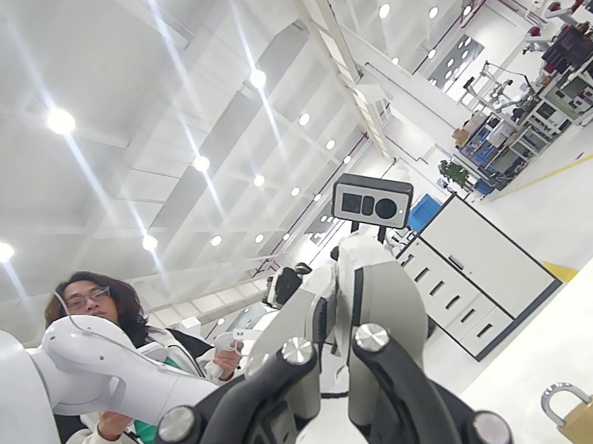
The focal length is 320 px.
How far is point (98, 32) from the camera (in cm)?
249.8
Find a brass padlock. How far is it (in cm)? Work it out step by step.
Location: (591, 423)
Opposite edges: (561, 433), (592, 396)
Size in the image = sqrt((592 - 561)^2 + (433 - 396)^2) = 48 px
True size ≈ 4.2 cm
Depth = focal length * true size / size in the image = 320 * 4.2 / 48 = 28.0 cm
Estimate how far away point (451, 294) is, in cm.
239.4
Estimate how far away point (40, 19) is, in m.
2.128
